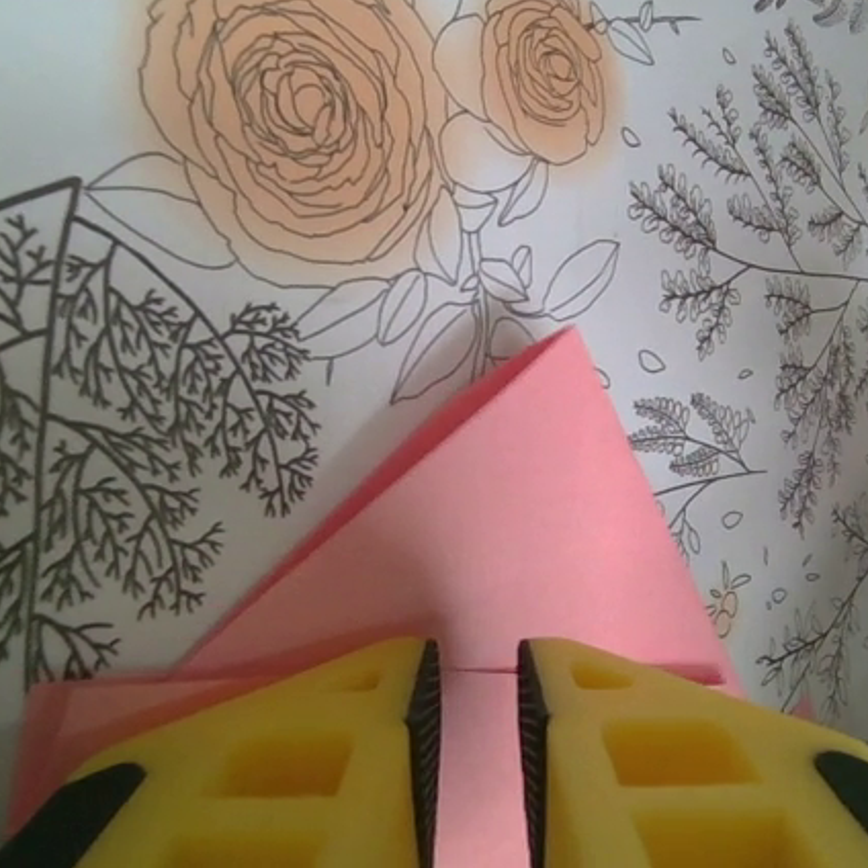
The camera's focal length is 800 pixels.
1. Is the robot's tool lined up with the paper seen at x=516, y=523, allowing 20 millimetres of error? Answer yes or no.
Yes
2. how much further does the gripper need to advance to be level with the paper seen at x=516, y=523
Approx. 2.0 centimetres.
